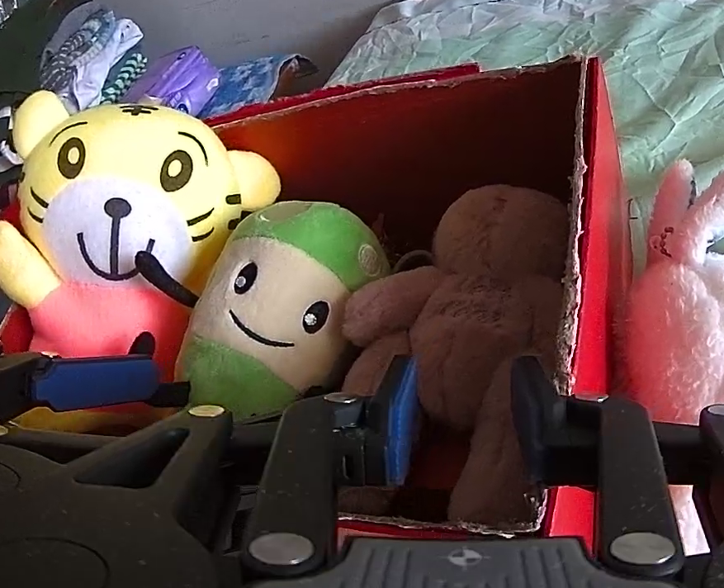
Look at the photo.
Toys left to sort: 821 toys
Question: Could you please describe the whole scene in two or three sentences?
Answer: Several plush toys sit in an open red box, including a yellow tiger-like one, a green and beige one with a smiling face, and a brown one. A fluffy pink toy with long ears is outside the box on the right, and pale green fabric and other cloth items lie behind. Black gripper parts with blue pads fill the foreground.

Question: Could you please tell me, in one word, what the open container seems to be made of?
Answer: Cardboard

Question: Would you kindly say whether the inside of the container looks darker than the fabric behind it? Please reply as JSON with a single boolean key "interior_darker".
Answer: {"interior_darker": true}

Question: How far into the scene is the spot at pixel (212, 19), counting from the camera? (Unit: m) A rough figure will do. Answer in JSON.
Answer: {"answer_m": 0.80}

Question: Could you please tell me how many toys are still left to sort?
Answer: There are 821 toys left to sort.

